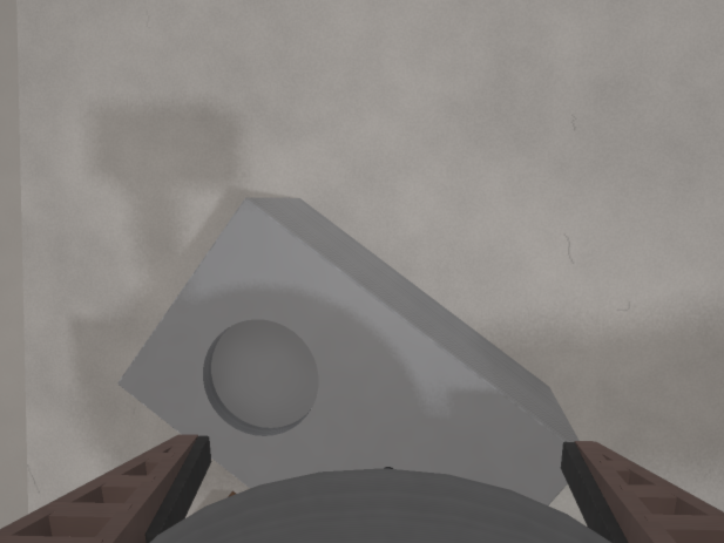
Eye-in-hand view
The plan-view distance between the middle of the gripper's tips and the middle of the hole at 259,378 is 3.6cm.
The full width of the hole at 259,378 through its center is 3.1cm.
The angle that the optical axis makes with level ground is 79°.
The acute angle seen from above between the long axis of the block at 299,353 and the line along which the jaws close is 36°.
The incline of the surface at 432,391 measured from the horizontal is 0°.
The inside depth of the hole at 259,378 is 0.6cm.
